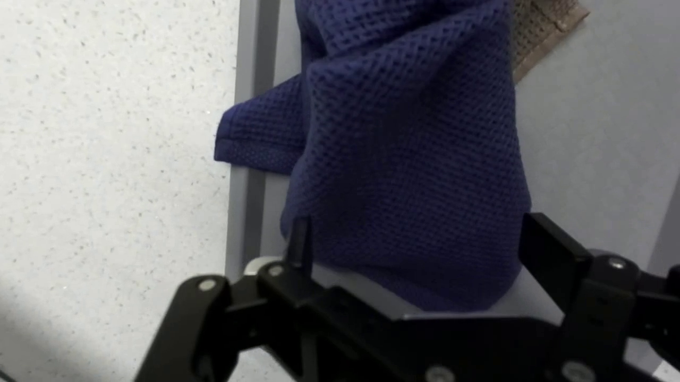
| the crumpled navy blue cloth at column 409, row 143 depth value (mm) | 192 |
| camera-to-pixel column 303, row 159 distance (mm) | 195 |
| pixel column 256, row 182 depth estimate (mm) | 262 |
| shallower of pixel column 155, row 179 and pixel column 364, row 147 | pixel column 364, row 147 |
